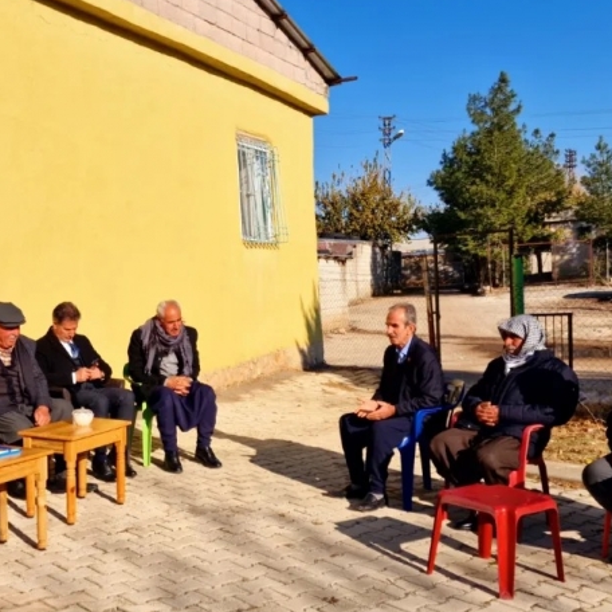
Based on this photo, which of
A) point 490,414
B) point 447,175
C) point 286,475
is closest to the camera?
point 490,414

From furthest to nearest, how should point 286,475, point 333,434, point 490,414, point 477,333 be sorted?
1. point 477,333
2. point 333,434
3. point 286,475
4. point 490,414

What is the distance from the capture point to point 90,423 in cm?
577

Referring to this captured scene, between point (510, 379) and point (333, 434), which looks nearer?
point (510, 379)

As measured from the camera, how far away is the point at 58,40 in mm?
7794

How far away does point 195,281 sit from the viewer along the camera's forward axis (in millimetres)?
10046

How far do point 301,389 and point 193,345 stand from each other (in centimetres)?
413

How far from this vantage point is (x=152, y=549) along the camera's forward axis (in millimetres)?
5043

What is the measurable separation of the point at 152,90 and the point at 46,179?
214cm

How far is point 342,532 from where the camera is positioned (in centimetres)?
541

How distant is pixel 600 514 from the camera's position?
229 inches

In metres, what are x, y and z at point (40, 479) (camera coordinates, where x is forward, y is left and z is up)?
(4.95, 1.49, -0.98)

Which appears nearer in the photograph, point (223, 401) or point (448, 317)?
point (223, 401)

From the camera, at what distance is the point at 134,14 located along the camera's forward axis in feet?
28.8

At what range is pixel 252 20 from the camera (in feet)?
37.5

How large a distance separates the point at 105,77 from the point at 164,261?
2.00 meters

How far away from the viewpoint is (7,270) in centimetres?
709

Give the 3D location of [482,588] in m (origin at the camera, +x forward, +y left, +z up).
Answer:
(4.50, -0.87, -1.40)

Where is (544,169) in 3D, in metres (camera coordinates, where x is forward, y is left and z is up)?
(38.18, -9.79, 5.62)

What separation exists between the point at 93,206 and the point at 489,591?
527cm

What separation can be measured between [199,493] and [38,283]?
243 centimetres

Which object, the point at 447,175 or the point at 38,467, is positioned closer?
the point at 38,467

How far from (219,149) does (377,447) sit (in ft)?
19.1
